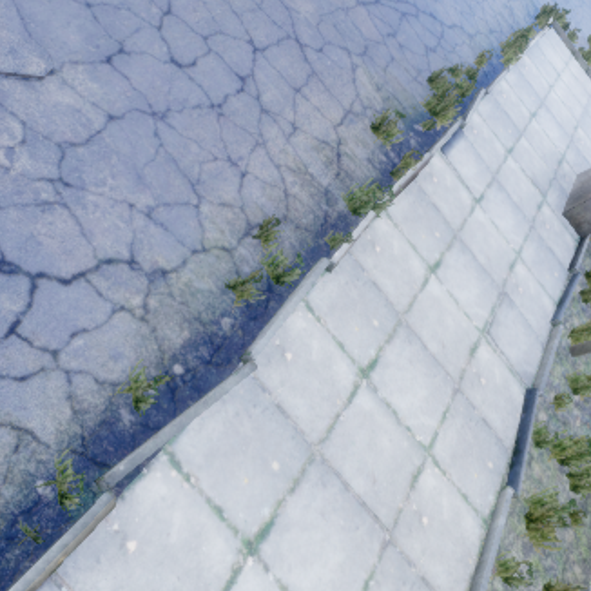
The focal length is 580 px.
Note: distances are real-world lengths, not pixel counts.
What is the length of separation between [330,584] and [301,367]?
1.72 meters

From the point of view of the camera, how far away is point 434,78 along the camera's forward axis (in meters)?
8.84

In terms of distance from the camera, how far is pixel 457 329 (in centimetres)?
698

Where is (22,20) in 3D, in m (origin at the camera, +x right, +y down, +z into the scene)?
(-2.33, -2.36, 4.79)

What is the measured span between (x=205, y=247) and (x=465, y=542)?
3738 mm

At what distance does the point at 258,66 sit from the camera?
651 cm

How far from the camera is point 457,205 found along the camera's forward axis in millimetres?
8076

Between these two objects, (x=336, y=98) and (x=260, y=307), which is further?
(x=336, y=98)

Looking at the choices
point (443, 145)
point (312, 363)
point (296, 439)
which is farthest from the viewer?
point (443, 145)

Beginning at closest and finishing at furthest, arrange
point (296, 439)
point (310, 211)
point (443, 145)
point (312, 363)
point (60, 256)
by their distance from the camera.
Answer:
point (60, 256)
point (296, 439)
point (312, 363)
point (310, 211)
point (443, 145)

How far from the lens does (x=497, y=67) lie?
11.0m

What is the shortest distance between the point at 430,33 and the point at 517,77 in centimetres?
280

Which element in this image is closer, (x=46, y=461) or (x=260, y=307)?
(x=46, y=461)

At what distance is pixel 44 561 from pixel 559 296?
7873mm

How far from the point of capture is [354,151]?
7.05m

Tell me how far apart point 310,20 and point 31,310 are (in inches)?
220

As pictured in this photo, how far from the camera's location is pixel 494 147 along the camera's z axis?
31.2 ft

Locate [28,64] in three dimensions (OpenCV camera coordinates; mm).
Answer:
(-2196, -1914, 4629)

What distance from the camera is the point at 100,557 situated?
12.4ft

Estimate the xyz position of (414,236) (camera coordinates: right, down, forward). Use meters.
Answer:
(1.47, -0.76, 7.14)

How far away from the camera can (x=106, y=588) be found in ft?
12.2

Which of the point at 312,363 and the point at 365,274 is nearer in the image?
the point at 312,363

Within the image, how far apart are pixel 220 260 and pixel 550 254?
6.29 m
